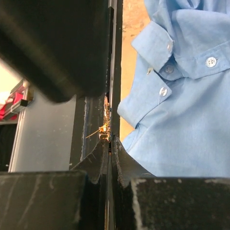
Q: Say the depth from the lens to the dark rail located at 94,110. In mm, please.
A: 410
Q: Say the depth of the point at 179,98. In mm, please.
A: 234
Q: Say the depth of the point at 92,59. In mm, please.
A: 65
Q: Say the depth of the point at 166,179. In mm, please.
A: 33
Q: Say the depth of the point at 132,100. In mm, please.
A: 278
